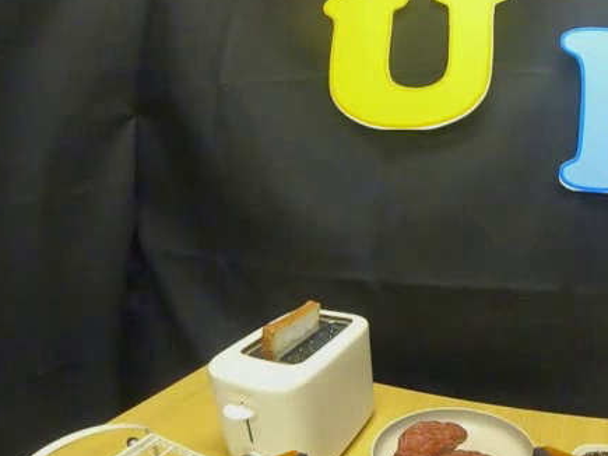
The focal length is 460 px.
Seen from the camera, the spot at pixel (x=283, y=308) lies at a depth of 83.7 cm.
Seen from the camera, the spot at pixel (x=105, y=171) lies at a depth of 89.1 cm.
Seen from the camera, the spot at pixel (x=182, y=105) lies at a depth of 87.8 cm.
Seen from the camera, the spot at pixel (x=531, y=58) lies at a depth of 60.7 cm.
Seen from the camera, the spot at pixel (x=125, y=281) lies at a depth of 94.2 cm.
